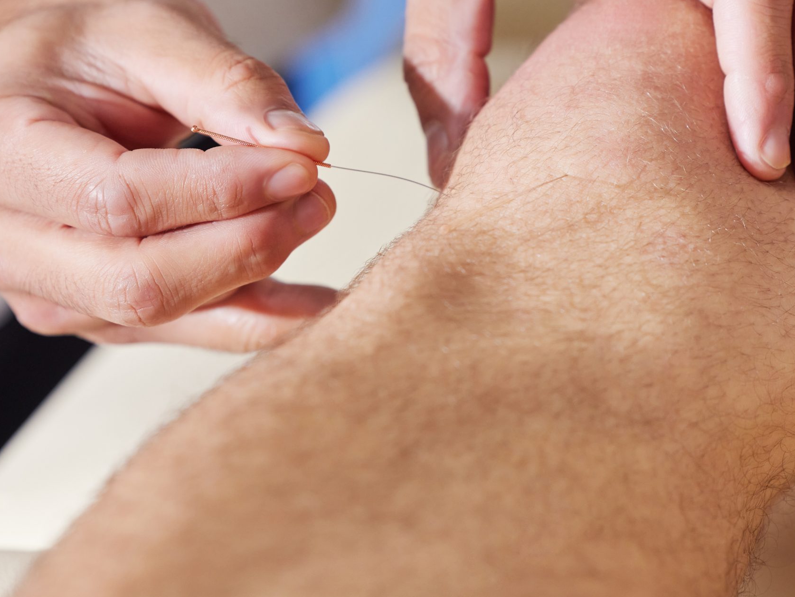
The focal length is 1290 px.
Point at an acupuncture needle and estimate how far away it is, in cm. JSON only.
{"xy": [318, 163], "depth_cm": 29.1}
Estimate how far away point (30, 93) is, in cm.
31.2
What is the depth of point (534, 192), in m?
0.273
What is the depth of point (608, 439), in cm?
23.3
